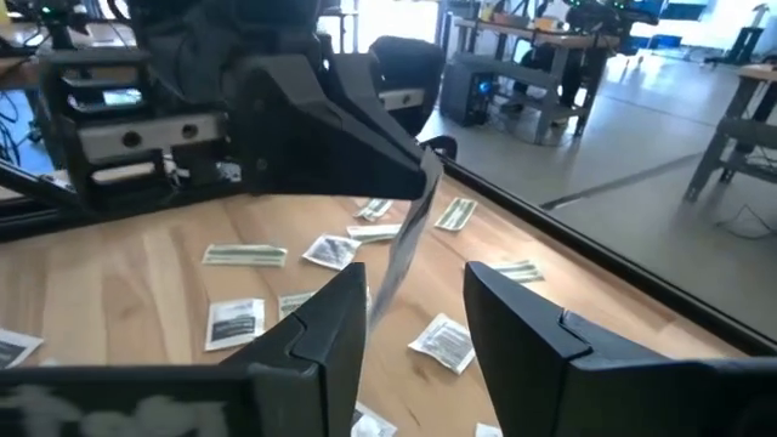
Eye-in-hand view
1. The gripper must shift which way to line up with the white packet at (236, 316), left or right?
Left.
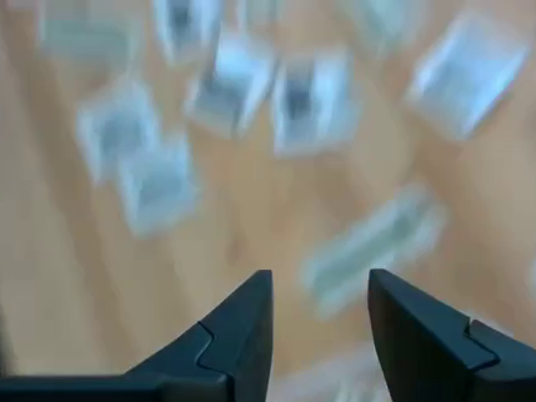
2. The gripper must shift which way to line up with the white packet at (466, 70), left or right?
Right.
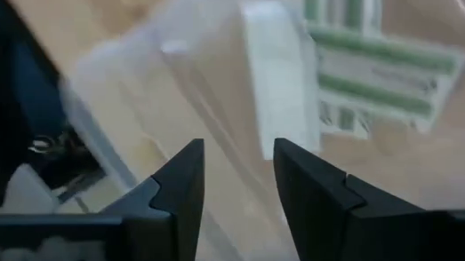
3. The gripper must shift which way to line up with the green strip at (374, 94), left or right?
Right.
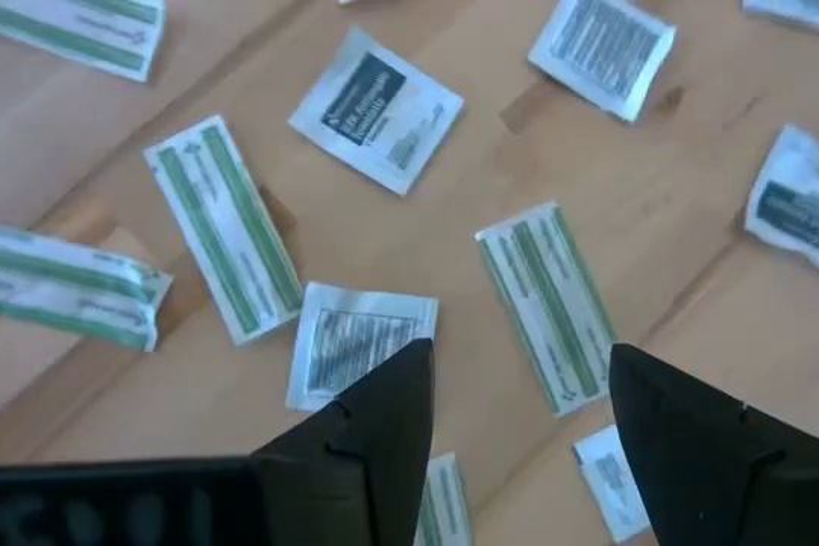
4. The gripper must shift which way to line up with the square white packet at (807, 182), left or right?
Right.
